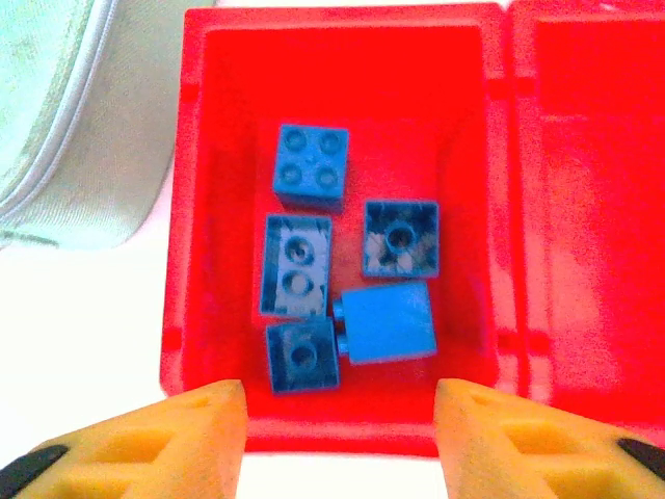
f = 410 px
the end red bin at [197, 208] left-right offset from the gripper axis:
0.051 m to the left.
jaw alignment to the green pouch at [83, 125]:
0.100 m to the left, then 0.047 m up.
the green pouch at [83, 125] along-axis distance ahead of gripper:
0.093 m.
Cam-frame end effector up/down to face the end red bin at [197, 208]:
Up.
